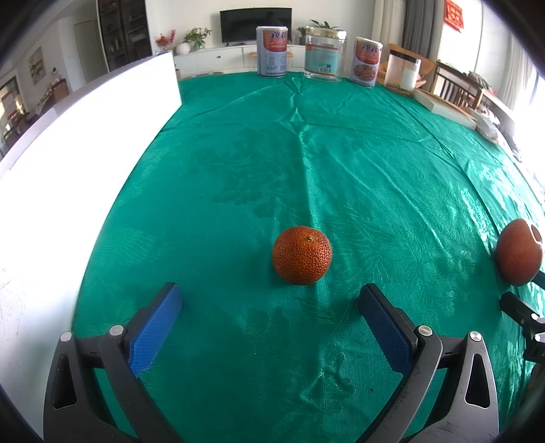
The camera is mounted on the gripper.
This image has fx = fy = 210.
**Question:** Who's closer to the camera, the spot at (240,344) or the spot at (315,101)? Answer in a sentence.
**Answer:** Looking at the spot at (240,344) and the spot at (315,101), the camera sits closer to the spot at (240,344).

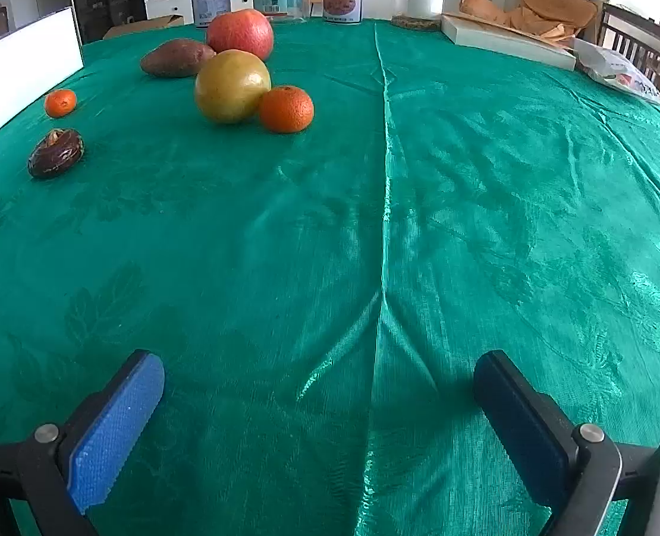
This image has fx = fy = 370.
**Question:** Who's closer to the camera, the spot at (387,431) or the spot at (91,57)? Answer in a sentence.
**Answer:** Looking at the spot at (387,431) and the spot at (91,57), the camera sits closer to the spot at (387,431).

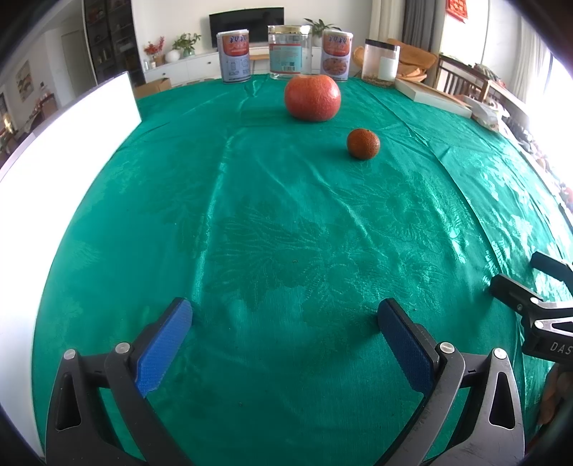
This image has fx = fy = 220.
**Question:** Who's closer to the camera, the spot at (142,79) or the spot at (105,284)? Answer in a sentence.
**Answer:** Looking at the spot at (142,79) and the spot at (105,284), the camera sits closer to the spot at (105,284).

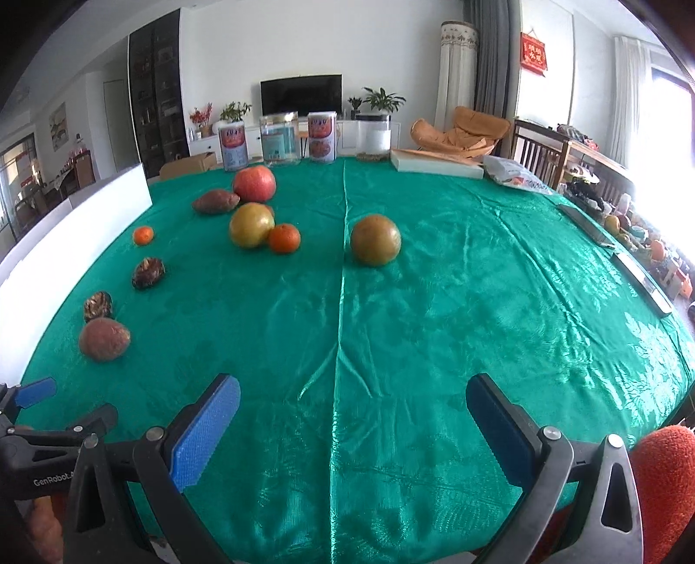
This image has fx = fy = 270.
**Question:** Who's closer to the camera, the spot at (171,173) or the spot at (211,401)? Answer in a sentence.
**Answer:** Looking at the spot at (171,173) and the spot at (211,401), the camera sits closer to the spot at (211,401).

